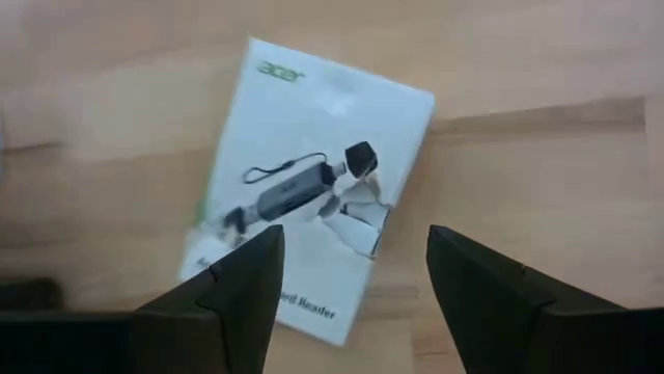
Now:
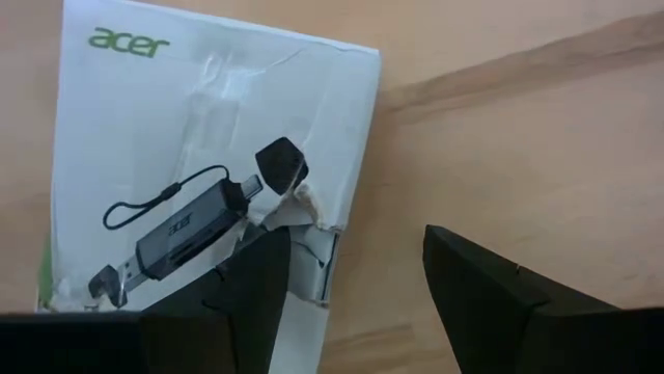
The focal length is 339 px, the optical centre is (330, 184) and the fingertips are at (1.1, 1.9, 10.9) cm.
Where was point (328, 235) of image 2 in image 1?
[384, 209]
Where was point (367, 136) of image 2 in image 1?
[418, 149]
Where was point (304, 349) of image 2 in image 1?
[348, 289]
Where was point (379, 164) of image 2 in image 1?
[424, 167]
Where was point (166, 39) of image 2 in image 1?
[303, 73]
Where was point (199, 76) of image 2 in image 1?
[319, 97]
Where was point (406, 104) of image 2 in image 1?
[444, 131]
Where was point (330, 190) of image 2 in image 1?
[390, 180]
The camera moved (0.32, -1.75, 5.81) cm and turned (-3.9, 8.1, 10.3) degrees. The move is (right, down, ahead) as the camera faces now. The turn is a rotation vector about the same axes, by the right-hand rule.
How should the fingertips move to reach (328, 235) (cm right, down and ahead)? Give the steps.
Same point in image 1: (384, 209)
Lens distortion: small
With the camera's turn undone = (384, 209) rotated by (3.9, -8.1, -10.3) degrees = (337, 180)
Disparity in y = 180 − 235 = -55 px
Pixels from centre = 180 − 184 = -4 px
Depth = (focal length × move down − pixels from centre × move ahead) ÷ disparity = (339 × (-1.75) − (-4) × 5.81) ÷ (-55) = (-593.25 − (-23.24)) ÷ (-55) = -570.01 ÷ (-55) = 10.4 cm
Right of the camera = (x − centre x) × depth ÷ focal length = (328 − 330) × 10.4 ÷ 339 = -0.1 cm
Down from the camera = (y − centre y) × depth ÷ focal length = (235 − 184) × 10.4 ÷ 339 = 1.6 cm
Offset = (right, down, depth) − fingertips = (-0.1, 1.6, 10.4) − (1.1, 1.9, 10.9) = (-1.2, -0.3, -0.5) cm
Would closing now pinch that exact spot? yes
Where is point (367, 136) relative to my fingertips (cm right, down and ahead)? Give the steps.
Same point in image 1: (418, 149)
Lens distortion: small
With the camera's turn undone = (418, 149) rotated by (3.9, -8.1, -10.3) degrees = (360, 116)
Disparity in y = 116 − 136 = -20 px
Pixels from centre = 116 − 184 = -68 px
Depth = (focal length × move down − pixels from centre × move ahead) ÷ disparity = (339 × (-1.75) − (-68) × 5.81) ÷ (-20) = (-593.25 − (-395.08)) ÷ (-20) = -198.17 ÷ (-20) = 9.9 cm
Right of the camera = (x − centre x) × depth ÷ focal length = (367 − 330) × 9.9 ÷ 339 = 1.1 cm
Down from the camera = (y − centre y) × depth ÷ focal length = (136 − 184) × 9.9 ÷ 339 = -1.4 cm
Offset = (right, down, depth) − fingertips = (1.1, -1.4, 9.9) − (1.1, 1.9, 10.9) = (0.0, -3.3, -1.0) cm
Would closing now pinch that exact spot? no
